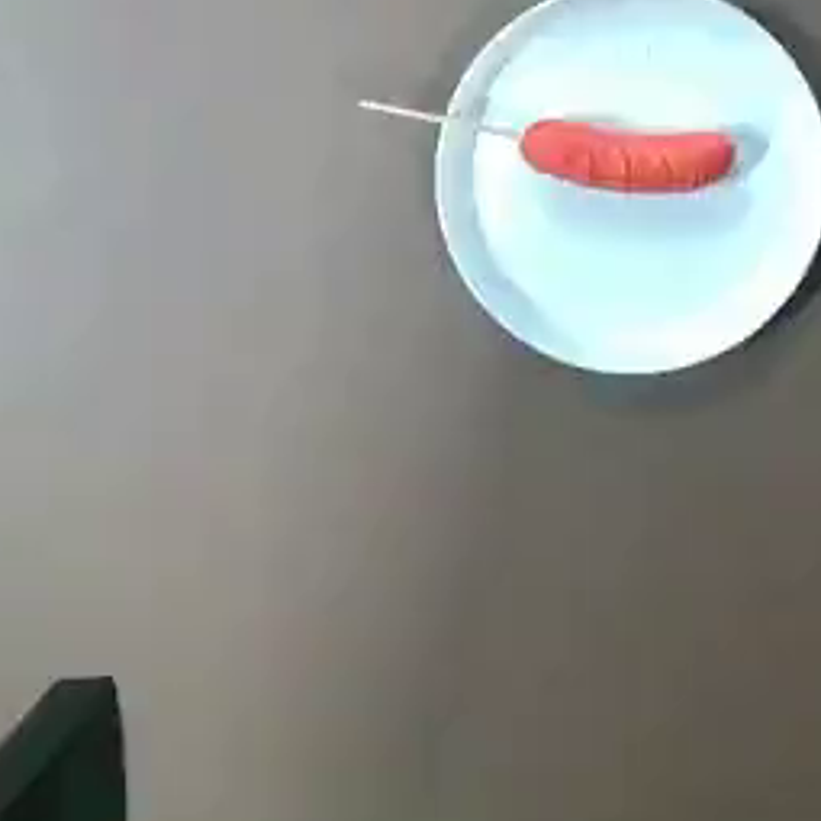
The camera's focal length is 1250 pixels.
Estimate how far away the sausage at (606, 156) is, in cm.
57.1
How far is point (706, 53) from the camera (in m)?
0.581
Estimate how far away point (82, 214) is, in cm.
61.4
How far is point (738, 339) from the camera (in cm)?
58.9
